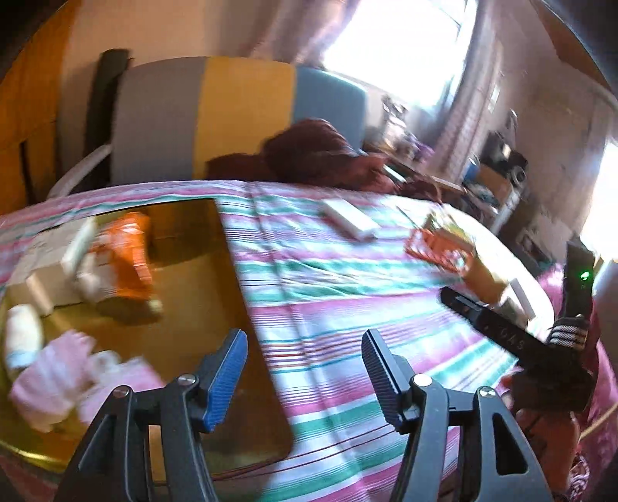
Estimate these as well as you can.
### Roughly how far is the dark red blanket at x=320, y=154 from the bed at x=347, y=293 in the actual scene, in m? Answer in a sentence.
The bed at x=347, y=293 lies at a distance from the dark red blanket at x=320, y=154 of about 0.340 metres.

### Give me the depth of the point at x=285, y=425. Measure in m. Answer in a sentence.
The range from the camera to the point at x=285, y=425 is 0.150 metres.

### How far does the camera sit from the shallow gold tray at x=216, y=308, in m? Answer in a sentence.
The camera sees the shallow gold tray at x=216, y=308 at a depth of 0.215 metres.

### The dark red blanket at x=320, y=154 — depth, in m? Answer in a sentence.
The dark red blanket at x=320, y=154 lies at roughly 0.471 metres from the camera.

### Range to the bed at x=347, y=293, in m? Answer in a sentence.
In camera coordinates, the bed at x=347, y=293 has a depth of 0.273 metres.

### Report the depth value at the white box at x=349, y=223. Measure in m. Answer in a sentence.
The camera is separated from the white box at x=349, y=223 by 0.375 metres.

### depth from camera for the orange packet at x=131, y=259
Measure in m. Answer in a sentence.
The orange packet at x=131, y=259 is at a depth of 0.172 metres.

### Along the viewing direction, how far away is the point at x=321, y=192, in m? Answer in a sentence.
The point at x=321, y=192 appears at a camera distance of 0.487 metres.

